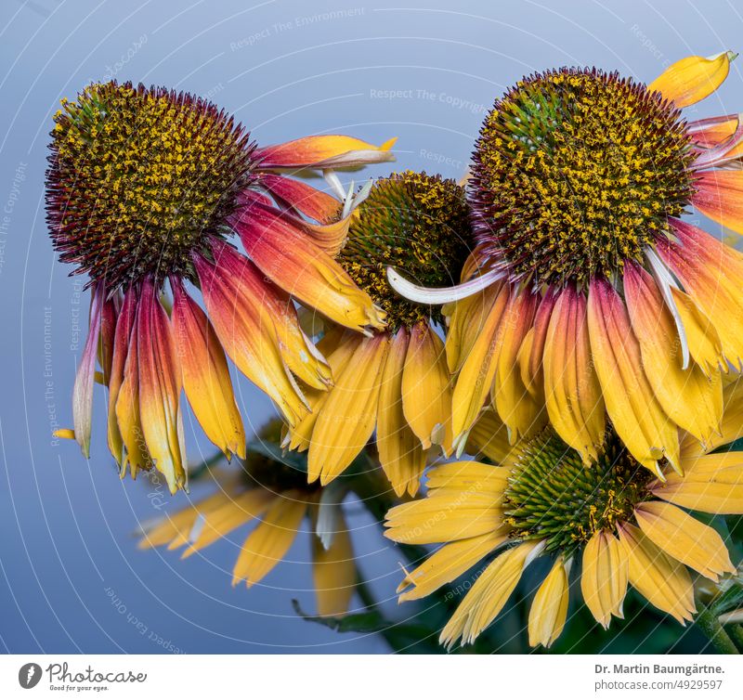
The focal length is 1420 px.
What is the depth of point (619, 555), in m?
0.220
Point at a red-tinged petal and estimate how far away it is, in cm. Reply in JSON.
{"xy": [159, 389], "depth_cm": 22.4}
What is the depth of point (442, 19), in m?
0.257
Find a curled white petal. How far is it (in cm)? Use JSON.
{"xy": [441, 291], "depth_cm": 21.9}
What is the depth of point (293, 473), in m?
0.255
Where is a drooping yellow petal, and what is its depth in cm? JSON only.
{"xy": [627, 381], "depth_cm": 21.4}
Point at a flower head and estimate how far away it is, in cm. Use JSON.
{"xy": [180, 238], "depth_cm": 22.2}
